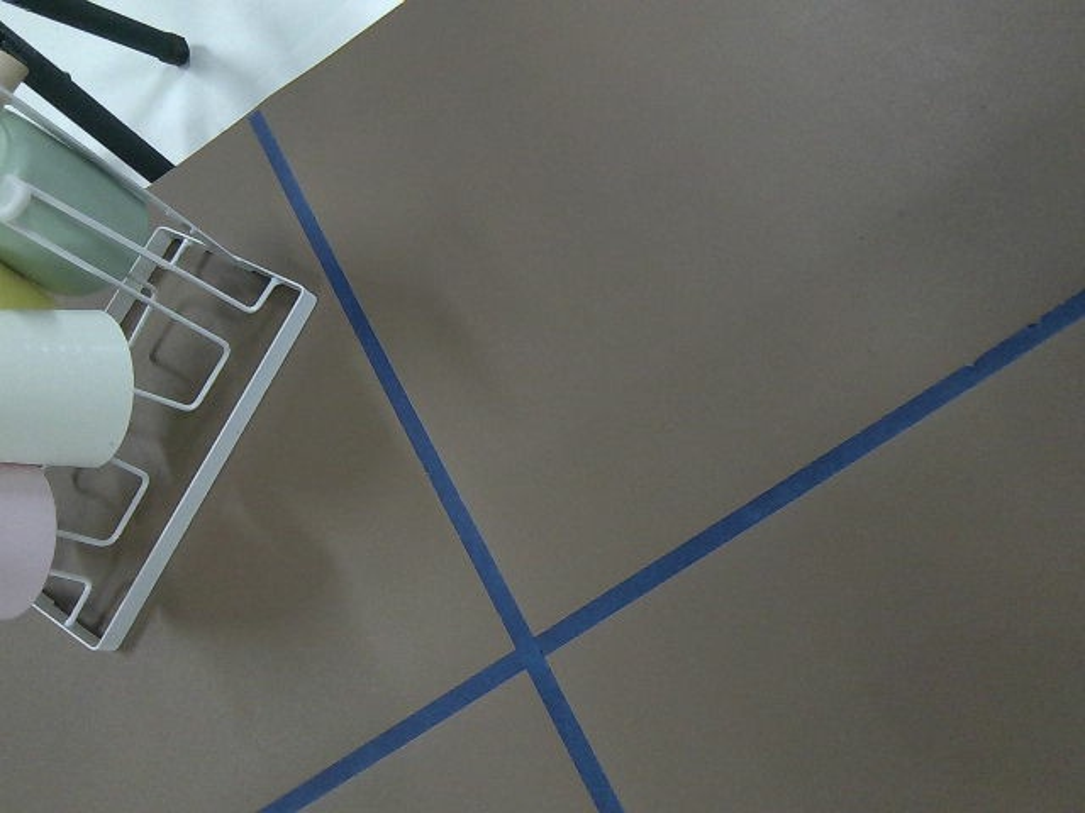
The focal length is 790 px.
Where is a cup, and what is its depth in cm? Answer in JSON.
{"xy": [65, 359], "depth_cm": 34.6}
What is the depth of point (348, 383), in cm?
43.8
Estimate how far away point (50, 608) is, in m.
0.445
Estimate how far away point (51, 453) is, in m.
0.353
